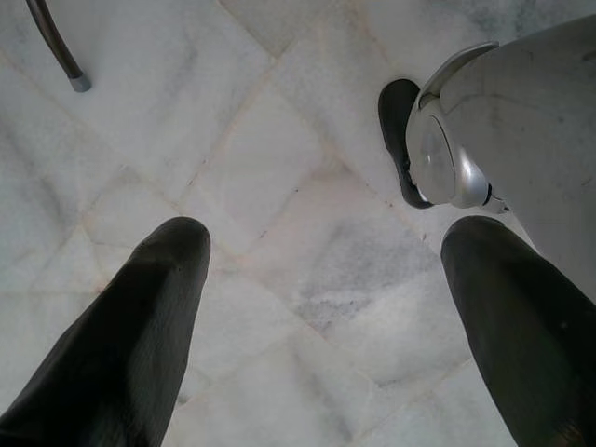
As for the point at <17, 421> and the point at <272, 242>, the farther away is the point at <272, 242>.
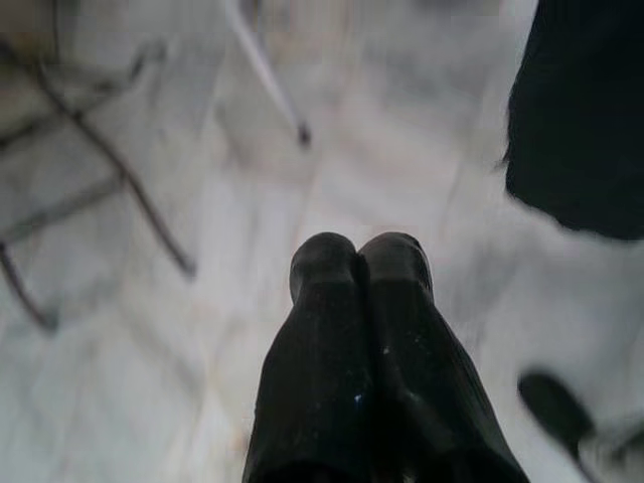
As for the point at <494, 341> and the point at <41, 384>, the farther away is the point at <41, 384>.
